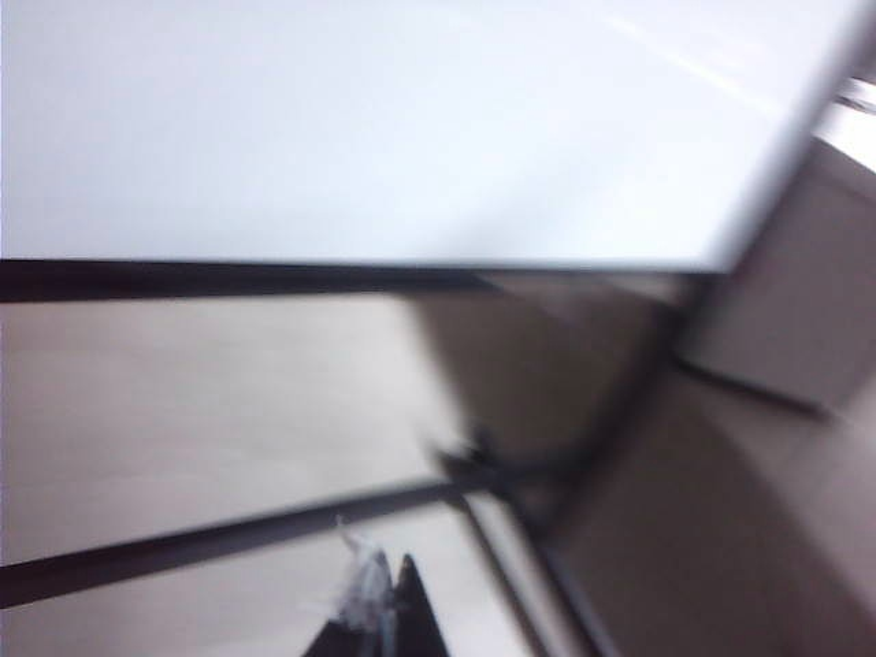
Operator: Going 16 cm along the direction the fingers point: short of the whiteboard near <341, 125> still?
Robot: Yes
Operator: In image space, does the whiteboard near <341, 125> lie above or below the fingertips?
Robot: Above
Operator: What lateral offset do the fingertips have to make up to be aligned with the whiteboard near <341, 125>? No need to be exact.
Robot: Left by 7 cm
